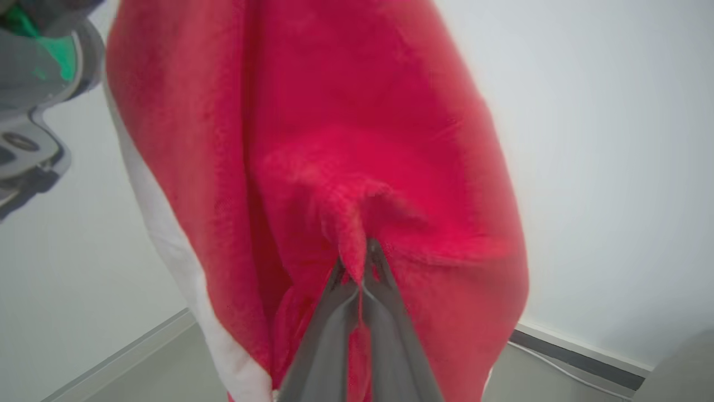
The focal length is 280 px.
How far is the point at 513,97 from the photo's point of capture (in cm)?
47.7

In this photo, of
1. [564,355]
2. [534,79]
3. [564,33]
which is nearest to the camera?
[564,33]

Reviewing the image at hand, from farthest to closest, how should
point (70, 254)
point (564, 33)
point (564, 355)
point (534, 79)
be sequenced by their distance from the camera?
point (564, 355), point (70, 254), point (534, 79), point (564, 33)

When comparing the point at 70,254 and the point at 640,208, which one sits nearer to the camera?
the point at 640,208

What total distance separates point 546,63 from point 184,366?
1.021 m

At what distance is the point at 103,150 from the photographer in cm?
52.8

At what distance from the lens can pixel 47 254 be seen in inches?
19.44

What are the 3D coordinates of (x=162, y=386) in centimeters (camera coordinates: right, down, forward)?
(-47.3, 40.5, 65.3)

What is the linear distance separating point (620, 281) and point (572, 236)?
11.8 cm

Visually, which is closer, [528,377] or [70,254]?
[70,254]

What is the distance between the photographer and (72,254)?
524mm

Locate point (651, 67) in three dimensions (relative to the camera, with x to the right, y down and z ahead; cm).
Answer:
(41.6, -21.5, 35.7)

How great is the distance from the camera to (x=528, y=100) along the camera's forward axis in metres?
0.464

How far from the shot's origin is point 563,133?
45.4 cm

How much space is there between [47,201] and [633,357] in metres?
1.181

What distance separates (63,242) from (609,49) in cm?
98.8

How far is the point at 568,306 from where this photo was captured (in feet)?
1.865

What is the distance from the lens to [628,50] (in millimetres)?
364

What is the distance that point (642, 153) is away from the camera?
40.1 centimetres

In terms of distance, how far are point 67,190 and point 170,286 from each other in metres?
0.311

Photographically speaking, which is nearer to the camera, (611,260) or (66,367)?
(611,260)

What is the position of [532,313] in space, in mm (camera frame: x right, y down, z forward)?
(411, 214, 622)

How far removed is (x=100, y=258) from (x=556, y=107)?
3.023ft
